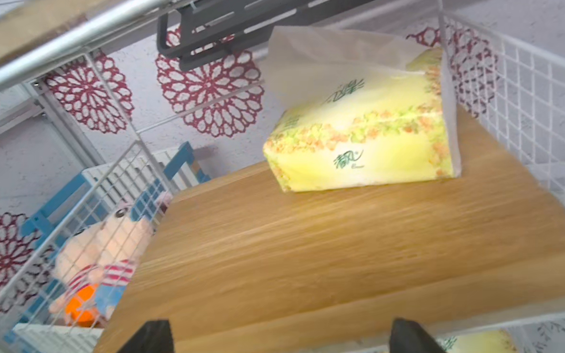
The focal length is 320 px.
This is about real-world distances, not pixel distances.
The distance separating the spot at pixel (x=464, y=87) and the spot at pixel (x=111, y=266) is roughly 0.598 m.
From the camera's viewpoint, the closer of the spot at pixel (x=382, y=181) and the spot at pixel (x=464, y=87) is the spot at pixel (x=382, y=181).
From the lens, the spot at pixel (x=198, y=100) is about 0.602 m away.
